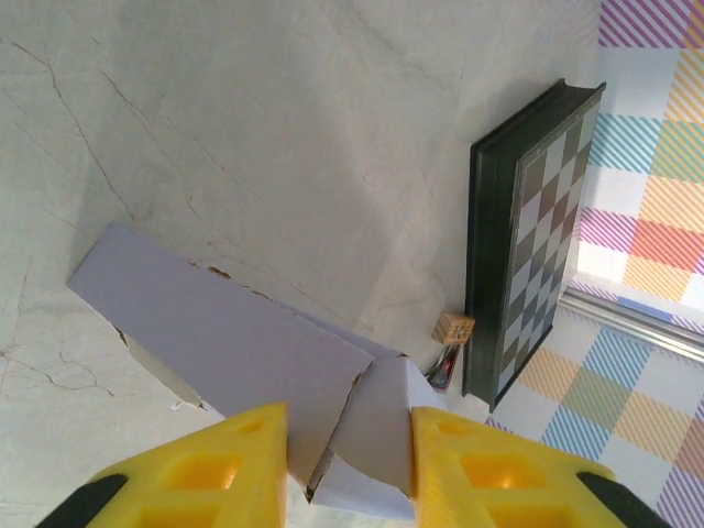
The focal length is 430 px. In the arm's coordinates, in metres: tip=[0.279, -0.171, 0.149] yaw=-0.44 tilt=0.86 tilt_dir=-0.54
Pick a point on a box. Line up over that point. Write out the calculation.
Box: pixel (209, 330)
Going straight down, the gripper lands at: (334, 418)
Error right in the picture ≈ 0.000 m
Error up in the picture ≈ -0.001 m
Picture right, in the arm's axes = (cos(yaw), sin(yaw)) = (cos(-0.44), sin(-0.44)) = (0.905, -0.426)
Picture up, in the arm's axes = (-sin(yaw), cos(yaw)) = (0.426, 0.905)
Move = error right × picture right + error up × picture up = 0.000 × (0.905, -0.426) + (-0.001) × (0.426, 0.905) = (0.000, -0.001) m
Target = tip + move = (0.279, -0.171) + (0.000, -0.001) = (0.279, -0.172) m
Distance to move = √(0.000² + (-0.001)²) = 0.001 m
Already lined up (within 0.02 m)? 0.001 < 0.02, so yes
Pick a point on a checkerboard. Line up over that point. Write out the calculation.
Checkerboard: pixel (534, 242)
Going straight down, the gripper lands at: (334, 418)
Error right in the picture ≈ 0.368 m
Error up in the picture ≈ -0.124 m, after correcting for the viewing angle (in raw pixels, the point is above the landing spot)
Picture right, in the arm's axes = (cos(yaw), sin(yaw)) = (cos(-0.44), sin(-0.44)) = (0.905, -0.426)
Picture up, in the arm's axes = (-sin(yaw), cos(yaw)) = (0.426, 0.905)
Move = error right × picture right + error up × picture up = 0.368 × (0.905, -0.426) + (-0.124) × (0.426, 0.905) = (0.280, -0.269) m
Target = tip + move = (0.279, -0.171) + (0.280, -0.269) = (0.559, -0.440) m
Distance to move = √(0.280² + (-0.269)²) = 0.388 m
Already lined up (within 0.02 m)? 0.388 ≥ 0.02, so no
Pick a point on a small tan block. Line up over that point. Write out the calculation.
Small tan block: pixel (452, 327)
Going straight down, the gripper lands at: (334, 418)
Error right in the picture ≈ 0.275 m
Error up in the picture ≈ -0.191 m, after correcting for the viewing angle (in raw pixels, the point is above the landing spot)
Picture right, in the arm's axes = (cos(yaw), sin(yaw)) = (cos(-0.44), sin(-0.44)) = (0.905, -0.426)
Picture up, in the arm's axes = (-sin(yaw), cos(yaw)) = (0.426, 0.905)
Move = error right × picture right + error up × picture up = 0.275 × (0.905, -0.426) + (-0.191) × (0.426, 0.905) = (0.168, -0.290) m
Target = tip + move = (0.279, -0.171) + (0.168, -0.290) = (0.447, -0.461) m
Distance to move = √(0.168² + (-0.290)²) = 0.335 m
Already lined up (within 0.02 m)? 0.335 ≥ 0.02, so no
